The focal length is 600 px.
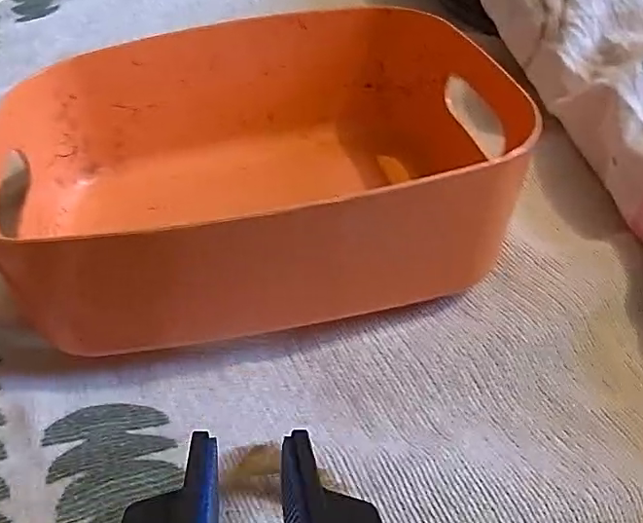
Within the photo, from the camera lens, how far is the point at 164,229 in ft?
0.518

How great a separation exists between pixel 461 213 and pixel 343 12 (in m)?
0.141

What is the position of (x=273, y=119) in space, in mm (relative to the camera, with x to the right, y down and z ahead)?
(-23, -72, 299)

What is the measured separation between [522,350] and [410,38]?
0.154 metres

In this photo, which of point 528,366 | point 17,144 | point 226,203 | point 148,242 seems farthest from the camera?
point 226,203

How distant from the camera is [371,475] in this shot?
0.588 ft

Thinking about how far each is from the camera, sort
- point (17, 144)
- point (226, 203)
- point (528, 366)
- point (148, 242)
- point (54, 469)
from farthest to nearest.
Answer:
point (226, 203)
point (17, 144)
point (528, 366)
point (54, 469)
point (148, 242)

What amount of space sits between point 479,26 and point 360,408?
11.92 inches

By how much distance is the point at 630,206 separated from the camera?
0.762 feet

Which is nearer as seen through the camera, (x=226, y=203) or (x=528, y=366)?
(x=528, y=366)

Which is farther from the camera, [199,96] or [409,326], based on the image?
[199,96]

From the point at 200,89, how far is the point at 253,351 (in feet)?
0.445

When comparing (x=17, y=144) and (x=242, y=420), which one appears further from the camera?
(x=17, y=144)

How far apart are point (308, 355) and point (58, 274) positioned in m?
0.094

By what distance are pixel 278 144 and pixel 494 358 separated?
15.8cm

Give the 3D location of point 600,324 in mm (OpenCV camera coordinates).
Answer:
(107, 22, 211)

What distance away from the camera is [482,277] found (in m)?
0.223

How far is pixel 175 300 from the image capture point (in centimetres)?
18.3

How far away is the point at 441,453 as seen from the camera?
0.602 feet

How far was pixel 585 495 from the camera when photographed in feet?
0.551

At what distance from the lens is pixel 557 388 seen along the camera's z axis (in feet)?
0.643

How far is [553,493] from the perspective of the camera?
0.558ft

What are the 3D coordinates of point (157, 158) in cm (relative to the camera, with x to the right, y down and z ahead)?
(-8.2, -5.3, 29.4)
